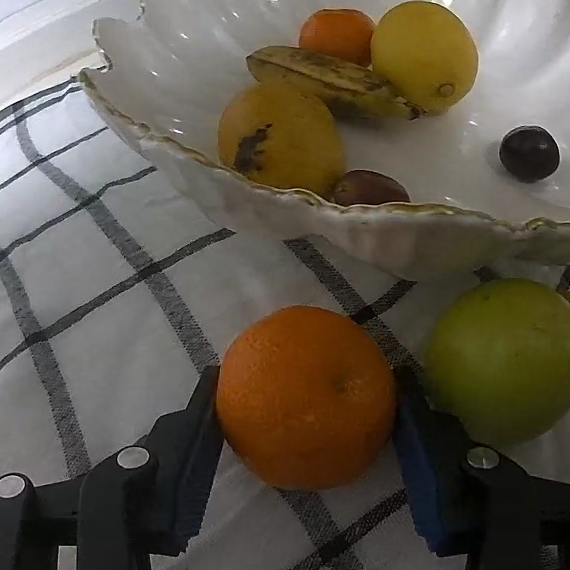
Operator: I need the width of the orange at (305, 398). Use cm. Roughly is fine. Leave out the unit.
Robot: 4
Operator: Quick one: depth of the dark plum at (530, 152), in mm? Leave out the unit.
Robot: 165
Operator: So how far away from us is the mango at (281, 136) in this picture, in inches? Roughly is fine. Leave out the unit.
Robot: 5
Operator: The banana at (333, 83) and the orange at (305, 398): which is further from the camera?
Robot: banana
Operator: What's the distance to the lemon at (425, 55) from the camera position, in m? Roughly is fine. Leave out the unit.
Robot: 0.18
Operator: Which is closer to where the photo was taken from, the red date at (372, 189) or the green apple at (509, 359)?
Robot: green apple
